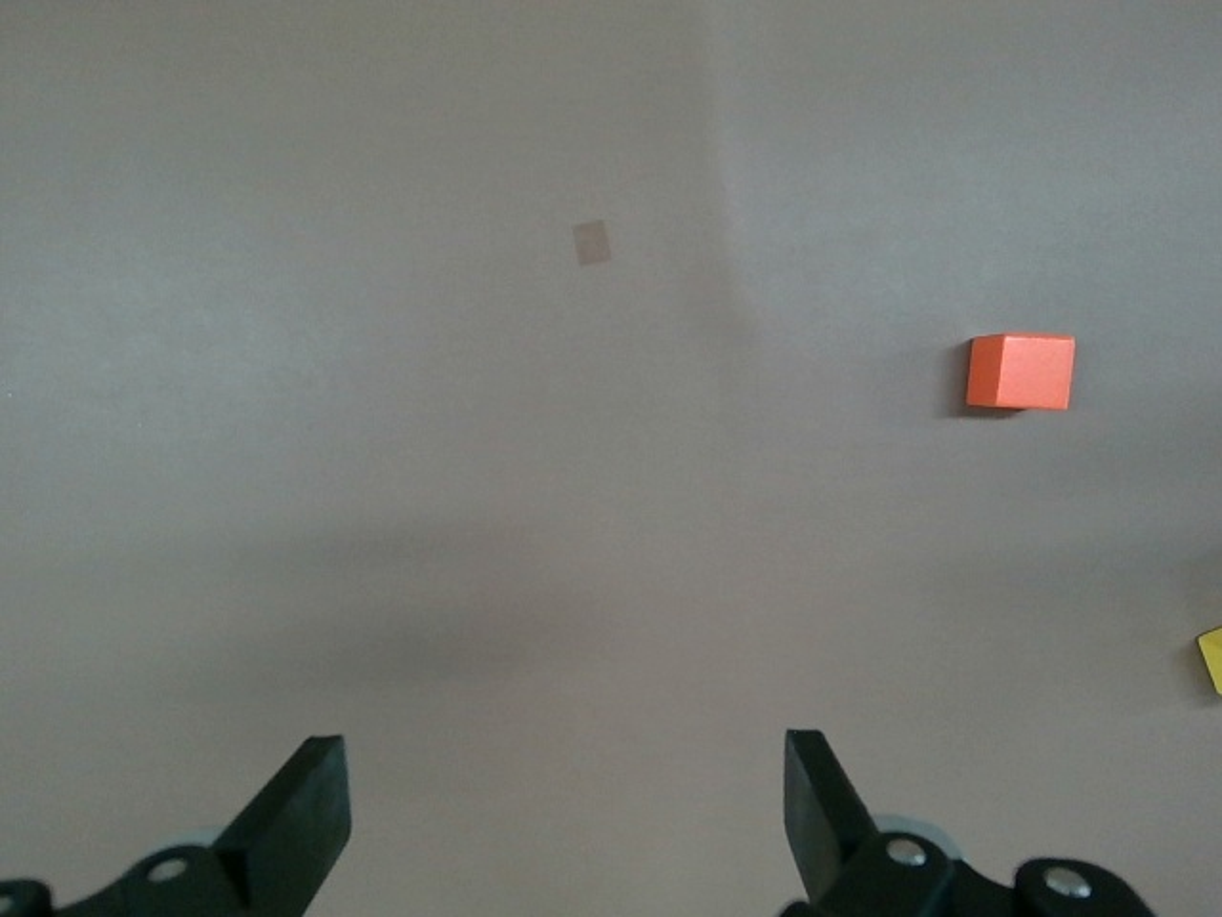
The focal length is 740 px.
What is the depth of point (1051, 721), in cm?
57.0
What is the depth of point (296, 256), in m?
0.544
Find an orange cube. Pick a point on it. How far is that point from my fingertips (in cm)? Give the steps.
Where the fingertips would meet: pixel (570, 746), depth ~ 16.4 cm
Orange cube: pixel (1020, 367), depth ~ 49.1 cm
Ahead = object depth - fingertip depth = 49.1 - 16.4 = 32.7 cm
Right of the fingertips ~ 28.0 cm
Down from the fingertips ~ -12.8 cm
Total distance = sqrt(ahead**2 + right**2 + down**2) = sqrt(32.7**2 + 28.0**2 + (-12.8)**2) = 44.9 cm
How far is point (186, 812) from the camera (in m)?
0.601
